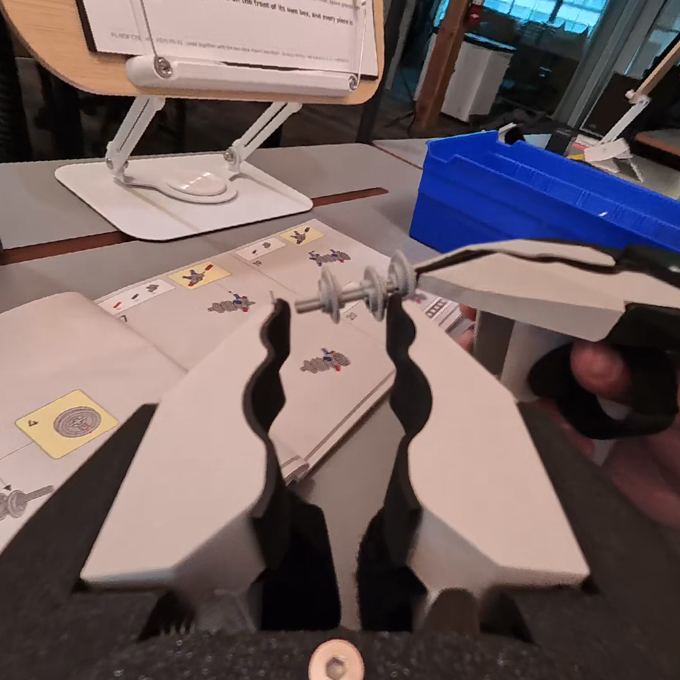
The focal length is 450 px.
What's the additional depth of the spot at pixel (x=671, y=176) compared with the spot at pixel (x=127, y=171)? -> 34.4 inches
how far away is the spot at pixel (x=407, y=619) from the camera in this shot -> 7.4 inches
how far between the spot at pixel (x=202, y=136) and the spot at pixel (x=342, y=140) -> 39.6 inches
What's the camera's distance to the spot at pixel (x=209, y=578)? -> 2.5 inches
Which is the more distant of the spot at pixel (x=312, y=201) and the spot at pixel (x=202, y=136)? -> the spot at pixel (x=202, y=136)
